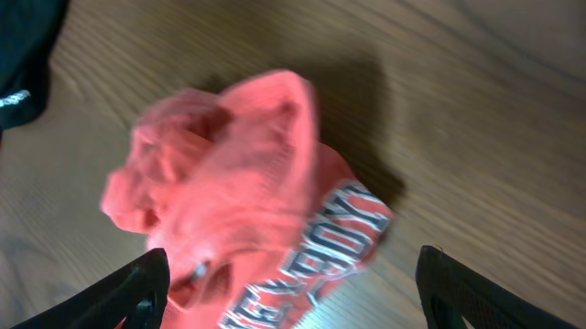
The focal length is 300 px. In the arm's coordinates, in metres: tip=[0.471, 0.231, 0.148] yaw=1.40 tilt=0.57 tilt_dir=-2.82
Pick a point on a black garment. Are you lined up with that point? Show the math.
Black garment: pixel (31, 17)
Spot straight below the gripper: (335, 228)
Offset right in the picture ≈ -0.360 m
Offset up in the picture ≈ 0.221 m
Picture right, in the arm's axes = (cos(yaw), sin(yaw)) = (cos(1.40), sin(1.40)) = (0.170, 0.985)
Picture up, in the arm's axes = (-sin(yaw), cos(yaw)) = (-0.985, 0.170)
Move = offset right × picture right + offset up × picture up = -0.360 × (0.170, 0.985) + 0.221 × (-0.985, 0.170) = (-0.279, -0.317) m
Target = tip + move = (0.471, 0.231) + (-0.279, -0.317) = (0.192, -0.086) m
Distance to move = √((-0.279)² + (-0.317)²) = 0.422 m
Lined up (within 0.02 m)? 0.422 ≥ 0.02, so no
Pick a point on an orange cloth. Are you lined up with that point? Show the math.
Orange cloth: pixel (243, 196)
Spot straight below the gripper: (335, 228)
Offset right in the picture ≈ -0.045 m
Offset up in the picture ≈ 0.022 m
Picture right, in the arm's axes = (cos(yaw), sin(yaw)) = (cos(1.40), sin(1.40)) = (0.170, 0.985)
Picture up, in the arm's axes = (-sin(yaw), cos(yaw)) = (-0.985, 0.170)
Move = offset right × picture right + offset up × picture up = -0.045 × (0.170, 0.985) + 0.022 × (-0.985, 0.170) = (-0.029, -0.041) m
Target = tip + move = (0.471, 0.231) + (-0.029, -0.041) = (0.442, 0.190) m
Distance to move = √((-0.029)² + (-0.041)²) = 0.050 m
Lined up (within 0.02 m)? 0.050 ≥ 0.02, so no
